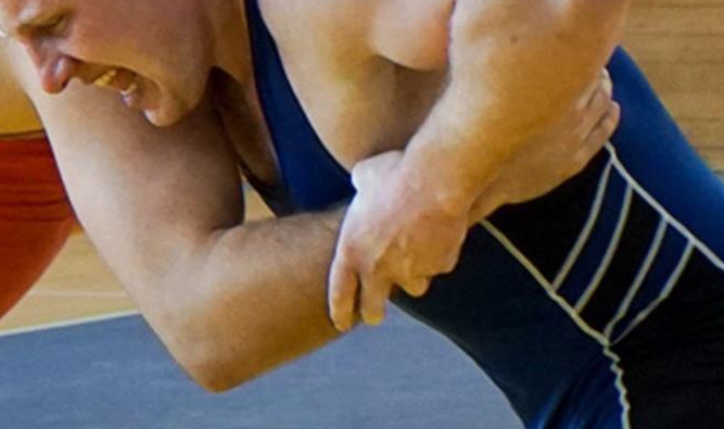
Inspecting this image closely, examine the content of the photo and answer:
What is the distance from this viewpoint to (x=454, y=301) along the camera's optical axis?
14.1 ft

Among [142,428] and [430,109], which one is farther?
[142,428]

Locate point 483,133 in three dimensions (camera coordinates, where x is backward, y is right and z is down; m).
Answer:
(-3.85, 0.10, -0.07)

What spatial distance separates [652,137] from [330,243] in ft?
1.35

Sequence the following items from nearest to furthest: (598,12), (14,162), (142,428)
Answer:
(598,12) < (14,162) < (142,428)

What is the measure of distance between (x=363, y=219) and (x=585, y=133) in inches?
8.6

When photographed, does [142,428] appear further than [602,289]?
Yes

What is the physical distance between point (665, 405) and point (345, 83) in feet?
1.40

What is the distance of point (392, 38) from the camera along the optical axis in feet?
12.8

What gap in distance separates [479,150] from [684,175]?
1.69 ft

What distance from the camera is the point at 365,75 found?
4.01 m

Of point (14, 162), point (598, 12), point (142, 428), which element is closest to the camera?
point (598, 12)

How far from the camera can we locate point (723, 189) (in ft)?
14.7

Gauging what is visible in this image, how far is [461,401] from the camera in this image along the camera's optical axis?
1243cm

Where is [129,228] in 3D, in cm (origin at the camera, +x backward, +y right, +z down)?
(-429, -21, 1)

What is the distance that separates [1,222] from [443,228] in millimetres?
1229

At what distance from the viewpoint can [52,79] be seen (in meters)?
4.20

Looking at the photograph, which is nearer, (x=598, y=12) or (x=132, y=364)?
(x=598, y=12)

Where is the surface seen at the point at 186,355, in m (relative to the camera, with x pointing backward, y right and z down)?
(-4.23, -0.15, 0.12)

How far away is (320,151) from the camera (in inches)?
167

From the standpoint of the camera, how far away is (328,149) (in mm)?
4171

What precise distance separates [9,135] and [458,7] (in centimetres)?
118

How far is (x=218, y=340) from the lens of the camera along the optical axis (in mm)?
4176
